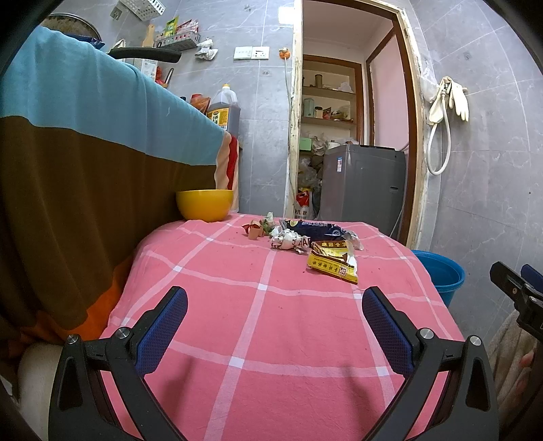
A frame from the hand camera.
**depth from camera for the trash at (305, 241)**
approx. 29.7 cm

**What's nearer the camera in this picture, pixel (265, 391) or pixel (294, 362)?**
pixel (265, 391)

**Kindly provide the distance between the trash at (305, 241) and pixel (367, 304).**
approx. 19.4 cm

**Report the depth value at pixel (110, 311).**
approx. 16.6 cm

